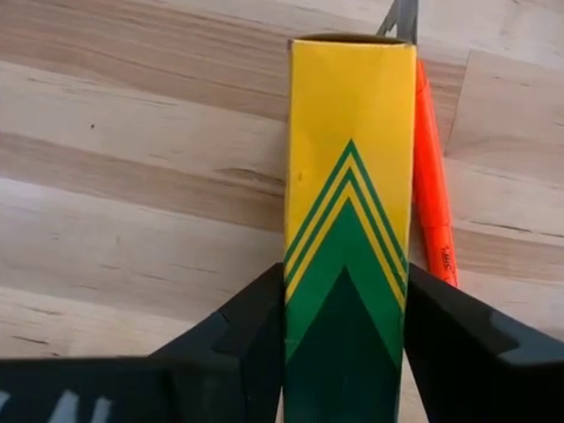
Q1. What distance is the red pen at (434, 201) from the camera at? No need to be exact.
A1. about 6 inches

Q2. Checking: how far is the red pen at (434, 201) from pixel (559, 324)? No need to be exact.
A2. about 3 inches

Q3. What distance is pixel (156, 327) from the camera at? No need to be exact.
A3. about 6 inches

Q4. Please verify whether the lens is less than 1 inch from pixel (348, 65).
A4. no

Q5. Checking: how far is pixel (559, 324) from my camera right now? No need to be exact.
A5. about 6 inches

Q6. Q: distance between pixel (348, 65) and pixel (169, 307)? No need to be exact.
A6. about 5 inches

